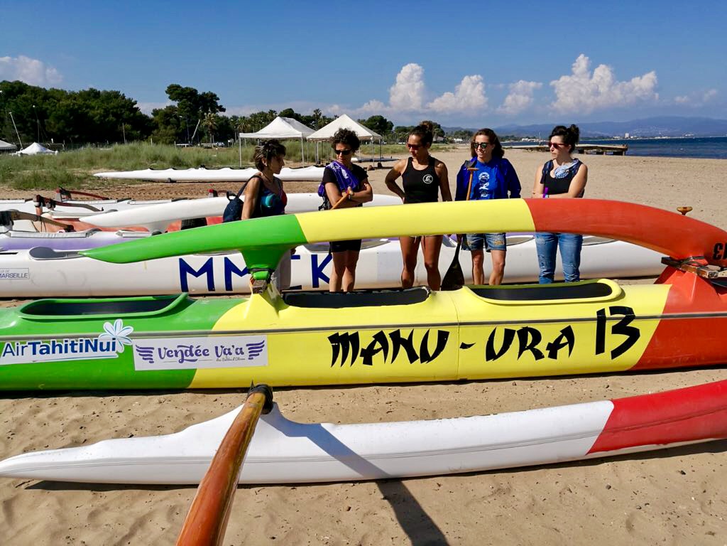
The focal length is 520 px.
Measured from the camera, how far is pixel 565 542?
2.14 meters

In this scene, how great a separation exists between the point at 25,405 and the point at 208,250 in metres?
1.53

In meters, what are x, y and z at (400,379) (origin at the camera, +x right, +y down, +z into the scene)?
(0.23, 0.68, 3.33)

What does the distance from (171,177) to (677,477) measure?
58.7 ft

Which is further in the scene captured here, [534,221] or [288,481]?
[534,221]

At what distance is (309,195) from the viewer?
8.55 metres

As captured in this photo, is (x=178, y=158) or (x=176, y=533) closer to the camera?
(x=176, y=533)

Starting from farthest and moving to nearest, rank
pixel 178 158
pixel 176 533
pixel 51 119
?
pixel 51 119
pixel 178 158
pixel 176 533

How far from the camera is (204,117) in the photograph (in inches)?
2516

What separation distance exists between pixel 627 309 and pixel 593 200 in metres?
0.73

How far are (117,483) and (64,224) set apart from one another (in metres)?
5.81

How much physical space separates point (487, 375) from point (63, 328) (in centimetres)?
265

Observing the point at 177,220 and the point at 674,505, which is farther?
the point at 177,220

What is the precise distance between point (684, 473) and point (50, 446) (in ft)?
10.8

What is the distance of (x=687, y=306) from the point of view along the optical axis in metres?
3.35

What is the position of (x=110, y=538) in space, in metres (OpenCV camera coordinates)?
(-1.07, 1.12, 2.20)

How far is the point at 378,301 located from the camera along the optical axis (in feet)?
11.6

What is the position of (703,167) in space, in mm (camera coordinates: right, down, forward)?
(13400, -4150, 20484)

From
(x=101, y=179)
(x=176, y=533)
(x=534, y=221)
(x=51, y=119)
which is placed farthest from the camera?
(x=51, y=119)

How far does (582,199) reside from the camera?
128 inches

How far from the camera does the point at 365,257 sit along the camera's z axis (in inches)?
221

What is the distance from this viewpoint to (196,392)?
134 inches

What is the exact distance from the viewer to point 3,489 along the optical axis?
250 centimetres
